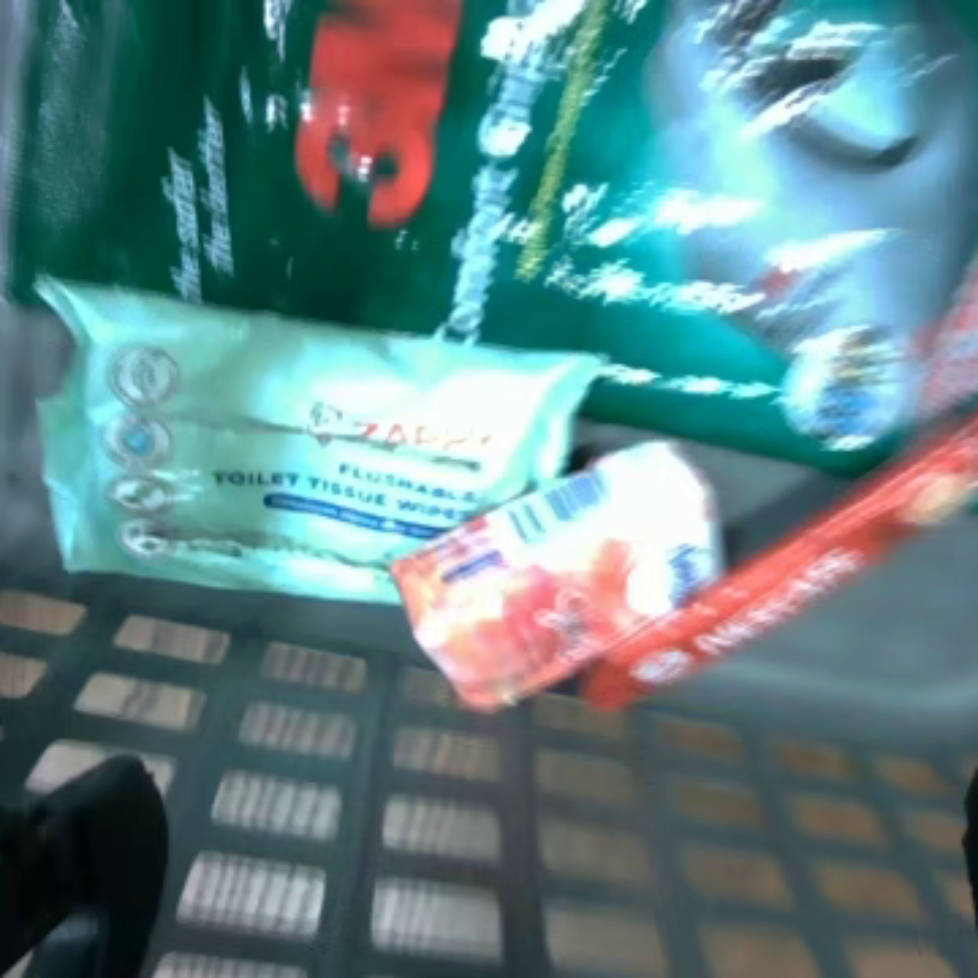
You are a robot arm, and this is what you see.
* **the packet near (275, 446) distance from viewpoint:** 20.3 centimeters
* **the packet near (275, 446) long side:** 11.0 centimeters
